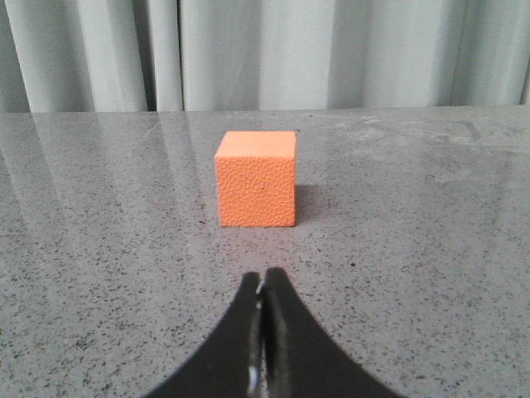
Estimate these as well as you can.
sideways offset the orange cube near (x=257, y=179) vs gripper
[millimetres] Just the number. Count left as positive.

8

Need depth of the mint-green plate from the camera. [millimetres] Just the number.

Mint-green plate not visible

